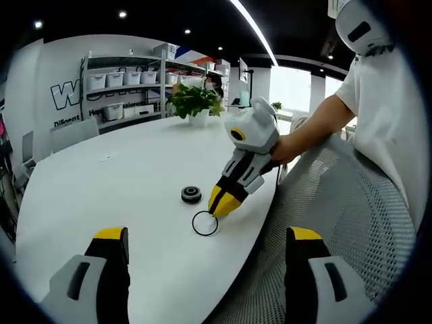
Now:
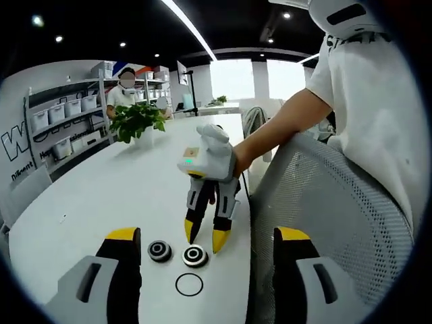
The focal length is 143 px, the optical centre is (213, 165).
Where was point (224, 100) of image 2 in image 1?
[279, 107]
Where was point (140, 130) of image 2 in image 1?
[197, 110]
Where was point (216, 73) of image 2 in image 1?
[276, 78]
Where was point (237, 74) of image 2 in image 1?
[296, 84]
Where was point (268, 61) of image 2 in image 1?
[327, 77]
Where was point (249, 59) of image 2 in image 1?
[309, 72]
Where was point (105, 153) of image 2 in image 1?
[158, 123]
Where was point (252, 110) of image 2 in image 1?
[301, 119]
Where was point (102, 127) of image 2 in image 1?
[157, 102]
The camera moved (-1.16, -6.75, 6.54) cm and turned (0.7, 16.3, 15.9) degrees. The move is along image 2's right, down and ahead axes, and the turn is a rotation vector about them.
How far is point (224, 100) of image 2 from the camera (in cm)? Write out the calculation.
In image 1: (279, 107)
Lens distortion: too large to triangulate
Depth ≈ 427.5 cm
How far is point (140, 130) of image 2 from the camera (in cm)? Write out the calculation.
In image 1: (197, 110)
Lens distortion: too large to triangulate
Depth ≈ 73.9 cm
